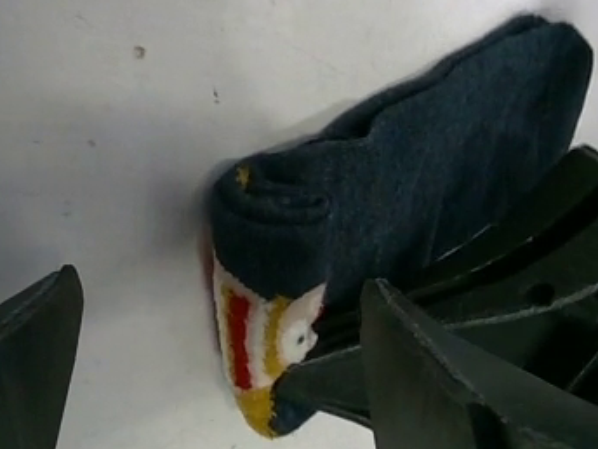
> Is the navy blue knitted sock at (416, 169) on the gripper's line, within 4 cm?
no
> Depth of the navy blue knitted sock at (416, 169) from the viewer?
22.7 cm
